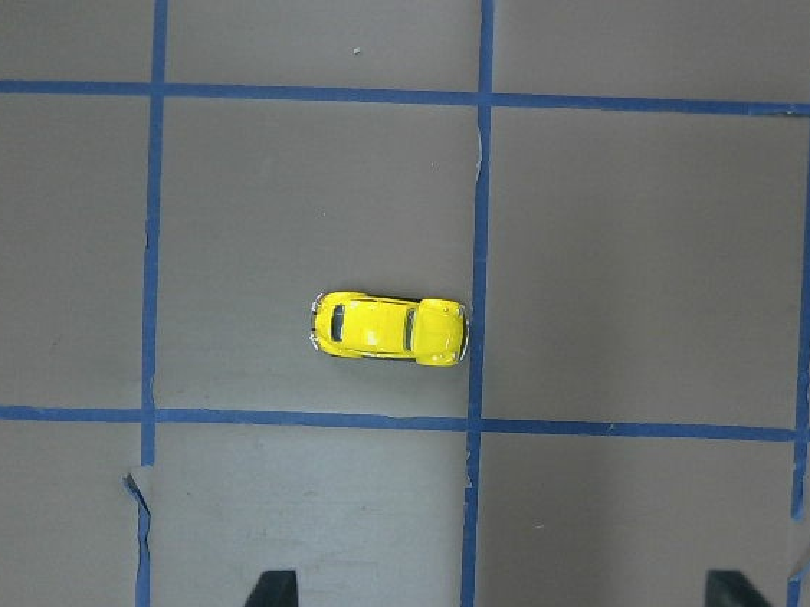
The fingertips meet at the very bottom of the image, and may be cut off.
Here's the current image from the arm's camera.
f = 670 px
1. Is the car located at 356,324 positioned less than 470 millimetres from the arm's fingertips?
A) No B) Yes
B
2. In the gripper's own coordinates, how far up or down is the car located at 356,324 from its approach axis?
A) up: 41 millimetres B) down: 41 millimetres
A
